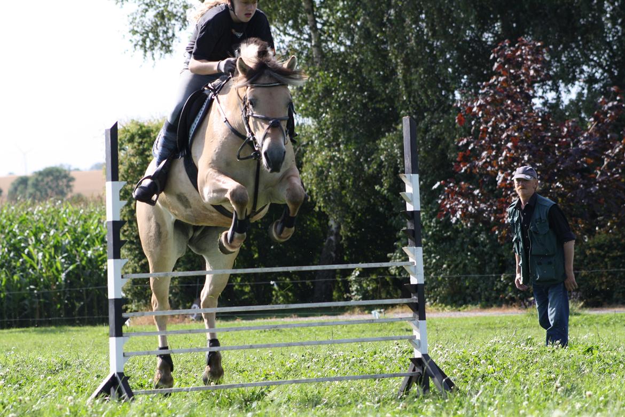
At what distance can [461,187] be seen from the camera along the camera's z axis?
2502 centimetres

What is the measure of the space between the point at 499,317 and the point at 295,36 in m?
11.6

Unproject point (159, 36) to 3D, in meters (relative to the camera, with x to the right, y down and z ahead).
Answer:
(-4.12, -4.64, 37.28)

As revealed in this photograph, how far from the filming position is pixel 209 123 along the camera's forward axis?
10789mm

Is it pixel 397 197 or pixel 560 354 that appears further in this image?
pixel 397 197

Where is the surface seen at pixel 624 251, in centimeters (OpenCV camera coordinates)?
(644, 88, 2844)

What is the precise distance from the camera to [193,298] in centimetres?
3328

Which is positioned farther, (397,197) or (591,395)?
(397,197)

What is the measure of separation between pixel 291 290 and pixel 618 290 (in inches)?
413

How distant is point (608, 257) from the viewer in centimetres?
2852

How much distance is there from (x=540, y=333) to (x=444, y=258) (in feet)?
39.0

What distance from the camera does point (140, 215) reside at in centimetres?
1254

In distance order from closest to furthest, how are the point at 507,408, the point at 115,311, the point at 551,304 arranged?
1. the point at 507,408
2. the point at 115,311
3. the point at 551,304

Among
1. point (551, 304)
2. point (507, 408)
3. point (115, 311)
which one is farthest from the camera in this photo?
point (551, 304)

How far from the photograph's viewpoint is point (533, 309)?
2780 centimetres

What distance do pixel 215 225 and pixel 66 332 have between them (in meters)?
16.8

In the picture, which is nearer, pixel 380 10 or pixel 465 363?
pixel 465 363

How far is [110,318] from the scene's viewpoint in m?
9.58

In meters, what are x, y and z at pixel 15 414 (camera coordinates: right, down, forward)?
(-1.68, 1.16, 7.77)

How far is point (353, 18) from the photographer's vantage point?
31.0m

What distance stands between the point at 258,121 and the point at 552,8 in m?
21.1

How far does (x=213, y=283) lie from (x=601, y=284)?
17527 mm

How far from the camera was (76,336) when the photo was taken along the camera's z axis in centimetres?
2562
